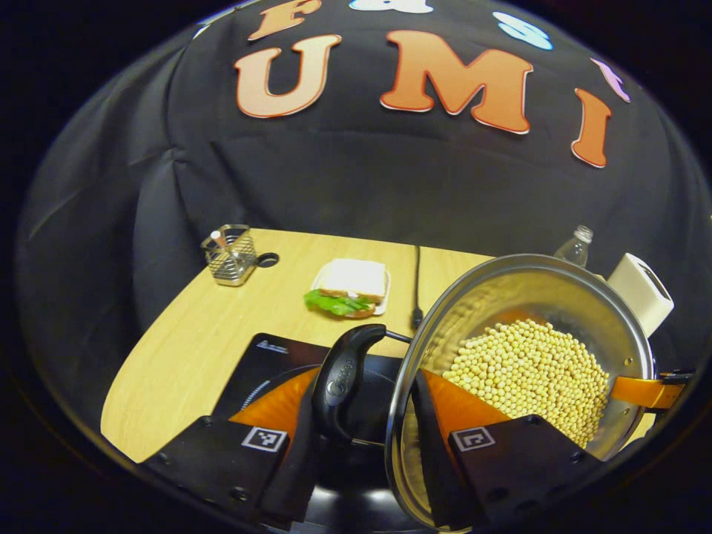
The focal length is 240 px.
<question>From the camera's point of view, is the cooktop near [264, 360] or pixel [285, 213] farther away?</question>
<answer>Pixel [285, 213].</answer>
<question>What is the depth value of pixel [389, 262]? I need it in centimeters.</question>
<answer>Approx. 53.1 cm.</answer>
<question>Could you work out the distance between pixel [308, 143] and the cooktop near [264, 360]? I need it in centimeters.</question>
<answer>Approx. 54.2 cm.</answer>
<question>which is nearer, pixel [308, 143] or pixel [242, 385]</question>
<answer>Pixel [242, 385].</answer>
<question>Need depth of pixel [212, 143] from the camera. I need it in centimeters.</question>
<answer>Approx. 53.6 cm.</answer>
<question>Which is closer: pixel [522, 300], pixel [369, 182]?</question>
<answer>Pixel [522, 300].</answer>
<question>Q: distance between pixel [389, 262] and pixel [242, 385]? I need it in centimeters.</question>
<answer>Approx. 40.8 cm.</answer>
